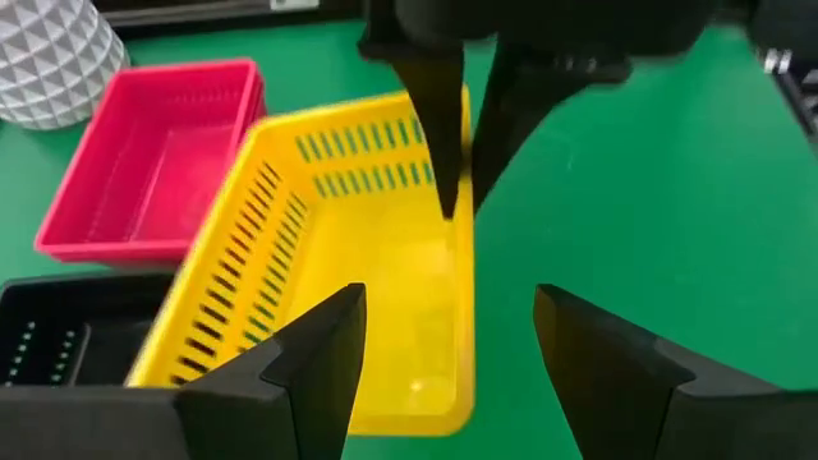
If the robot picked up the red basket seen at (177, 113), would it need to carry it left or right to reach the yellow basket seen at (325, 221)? Right.
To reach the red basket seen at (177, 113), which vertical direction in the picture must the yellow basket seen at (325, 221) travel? Up.
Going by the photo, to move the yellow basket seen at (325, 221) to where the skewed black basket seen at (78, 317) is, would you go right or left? Left.
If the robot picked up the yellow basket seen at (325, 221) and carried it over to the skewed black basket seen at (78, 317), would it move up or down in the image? Down.
